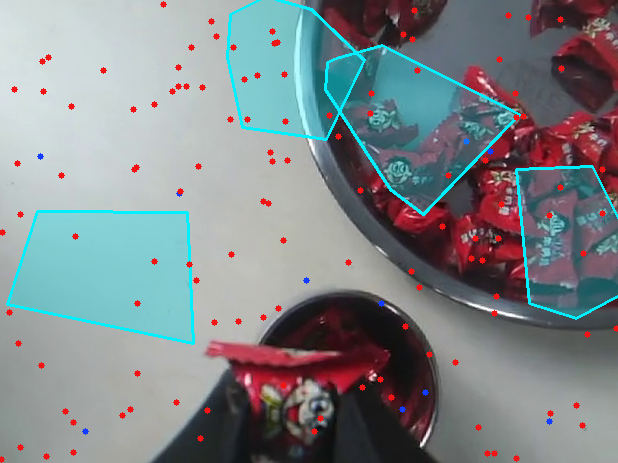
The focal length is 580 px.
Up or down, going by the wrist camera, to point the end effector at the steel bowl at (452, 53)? up
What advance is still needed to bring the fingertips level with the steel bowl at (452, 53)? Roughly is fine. 208 mm
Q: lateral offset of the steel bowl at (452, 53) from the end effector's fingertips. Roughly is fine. right by 81 mm
